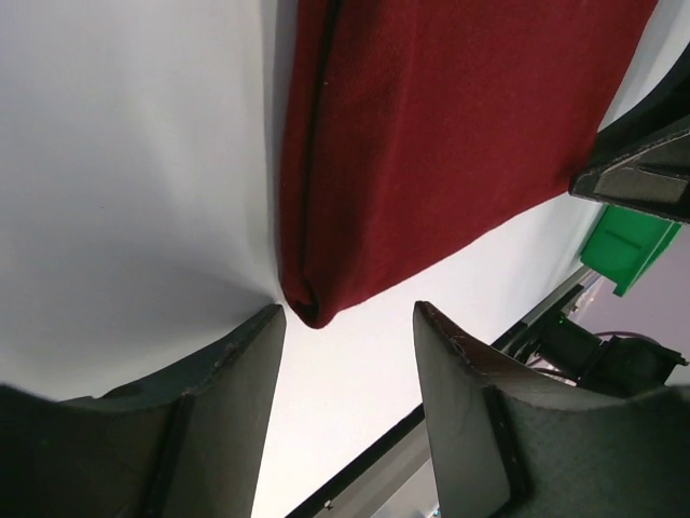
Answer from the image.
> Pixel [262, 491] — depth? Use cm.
It's about 22.6 cm away.
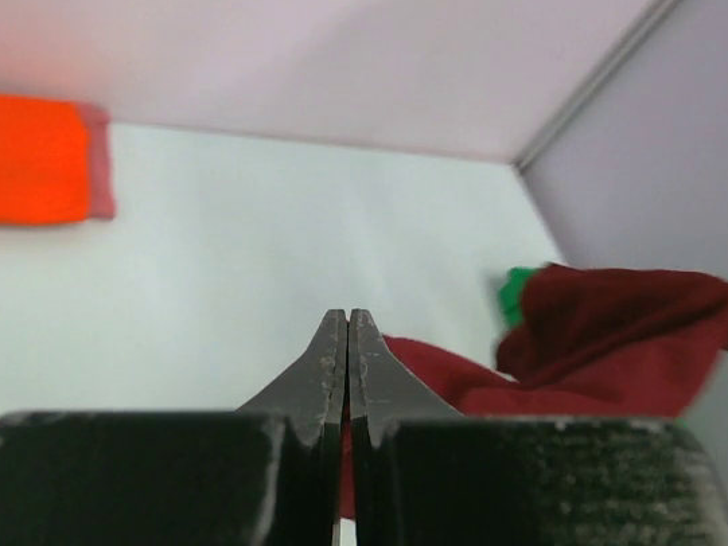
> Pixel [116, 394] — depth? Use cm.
It's about 58.8 cm away.
